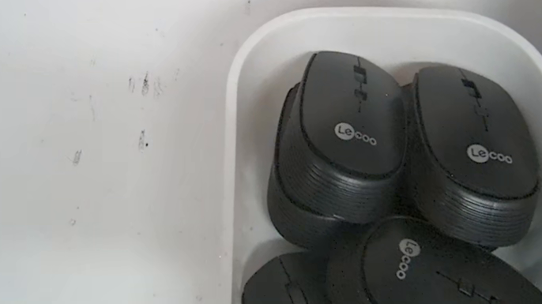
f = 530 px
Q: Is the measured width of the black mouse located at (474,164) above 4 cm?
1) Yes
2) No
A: 1
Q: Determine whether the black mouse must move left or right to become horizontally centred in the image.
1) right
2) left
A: 2
